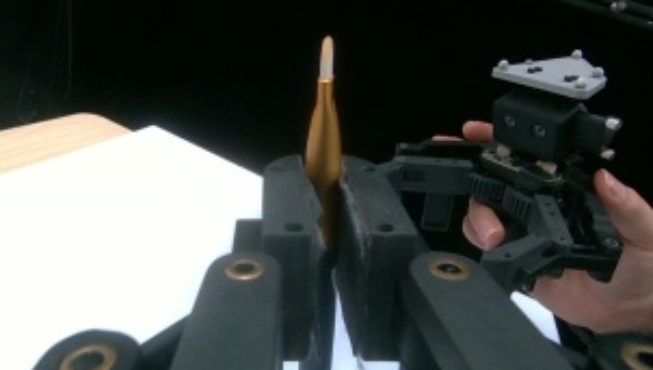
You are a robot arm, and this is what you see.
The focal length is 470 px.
Which one is closer up, the spot at pixel (156, 11) or the spot at pixel (5, 27)?
the spot at pixel (5, 27)
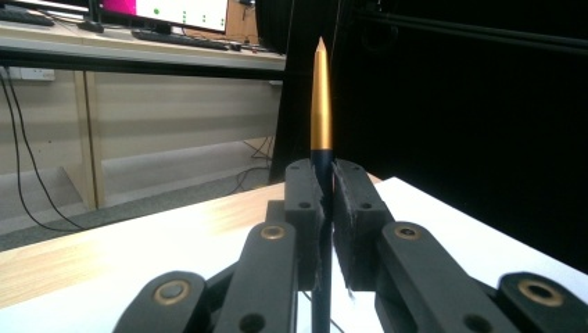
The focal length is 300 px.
Which one is closer up, the spot at pixel (391, 183) or the spot at pixel (361, 251)?
the spot at pixel (361, 251)
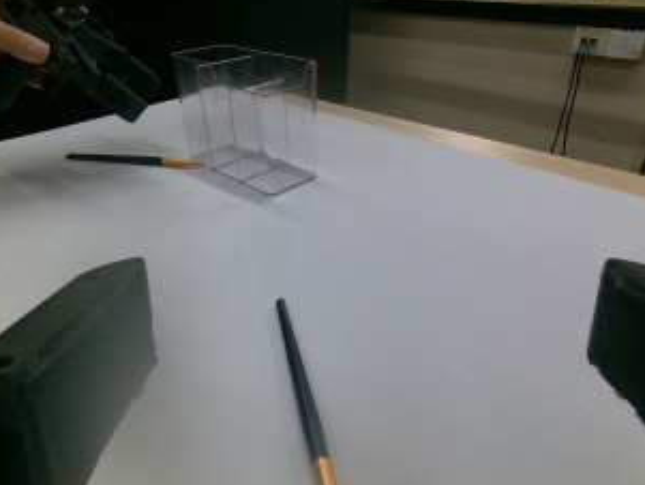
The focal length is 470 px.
Which one is closer up, the spot at pixel (28, 63) or the spot at pixel (438, 380)?
the spot at pixel (438, 380)
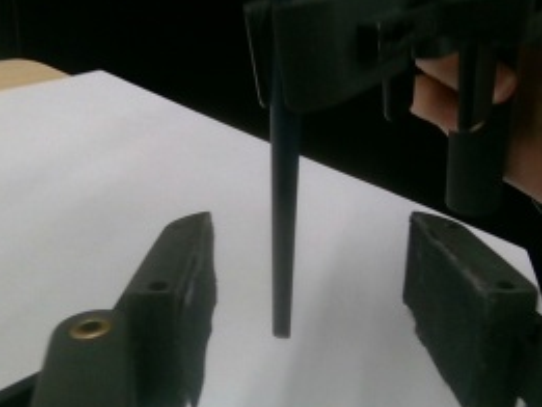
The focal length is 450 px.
Which one is closer up, the spot at pixel (279, 100) or the spot at pixel (393, 198)?
the spot at pixel (279, 100)
